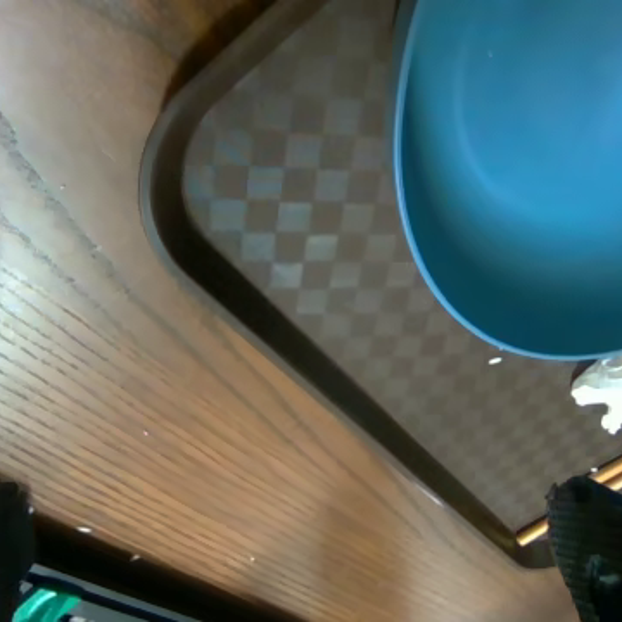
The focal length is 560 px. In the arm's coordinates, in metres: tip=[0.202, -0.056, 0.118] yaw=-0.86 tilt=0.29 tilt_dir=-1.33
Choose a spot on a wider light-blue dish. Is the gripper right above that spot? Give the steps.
Wider light-blue dish: at (614, 123)
Going straight down, the gripper lands at: (190, 212)
Gap right in the image ≈ 0.164 m
Gap up in the image ≈ 0.024 m
Image right, in the arm's axes = (cos(yaw), sin(yaw)) = (cos(-0.86), sin(-0.86)) = (0.652, -0.758)
Image up, in the arm's axes = (-sin(yaw), cos(yaw)) = (0.758, 0.652)
Move = gap right × image right + gap up × image up = 0.164 × (0.652, -0.758) + 0.024 × (0.758, 0.652) = (0.125, -0.109) m
Goal = tip + move = (0.202, -0.056) + (0.125, -0.109) = (0.327, -0.165) m
Length of the move = √(0.125² + (-0.109)²) = 0.166 m
Lined up (within 0.02 m)? 0.166 ≥ 0.02, so no
